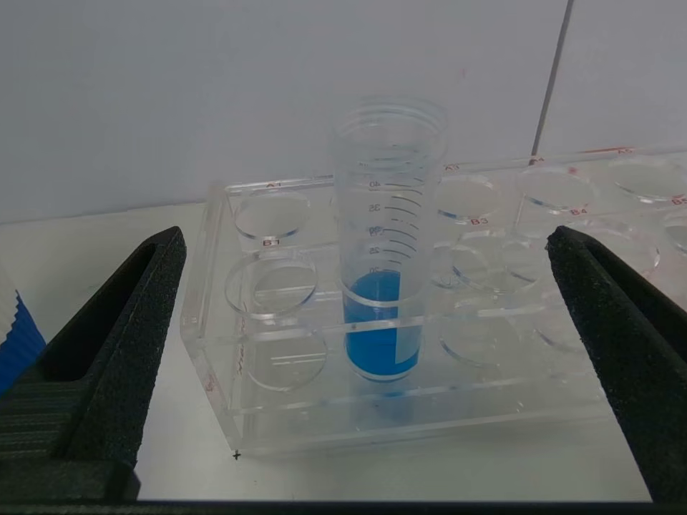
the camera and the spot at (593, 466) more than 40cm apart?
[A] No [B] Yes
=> [A] No
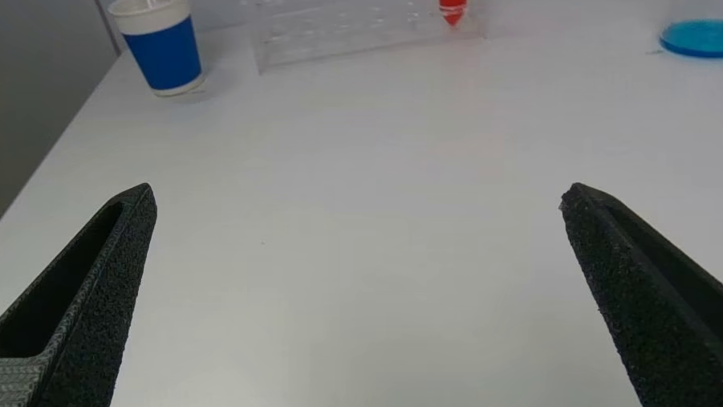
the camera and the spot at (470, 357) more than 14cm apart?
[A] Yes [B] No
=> [A] Yes
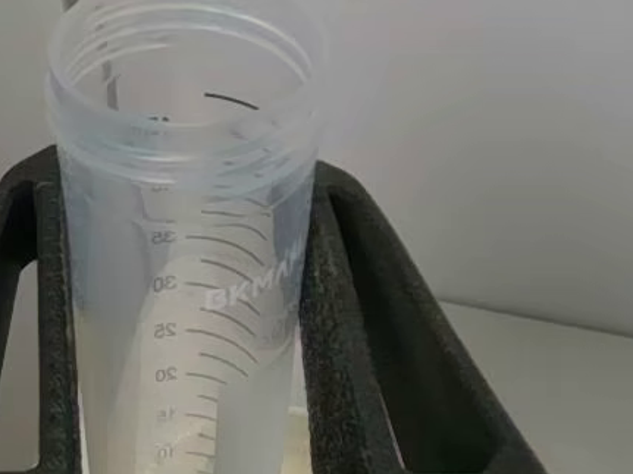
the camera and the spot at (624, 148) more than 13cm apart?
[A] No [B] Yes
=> [B] Yes
